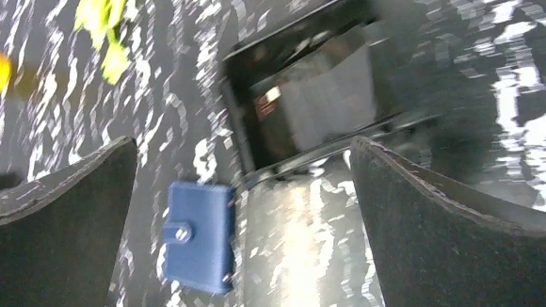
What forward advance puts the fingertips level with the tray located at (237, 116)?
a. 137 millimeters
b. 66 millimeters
a. 137 millimeters
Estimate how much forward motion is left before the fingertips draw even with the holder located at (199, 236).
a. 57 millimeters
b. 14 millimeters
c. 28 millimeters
a. 57 millimeters
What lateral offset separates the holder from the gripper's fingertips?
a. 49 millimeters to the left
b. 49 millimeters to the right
a. 49 millimeters to the left
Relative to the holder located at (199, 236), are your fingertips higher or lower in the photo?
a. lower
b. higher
b. higher
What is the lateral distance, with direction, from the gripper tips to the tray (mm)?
8 millimeters to the left
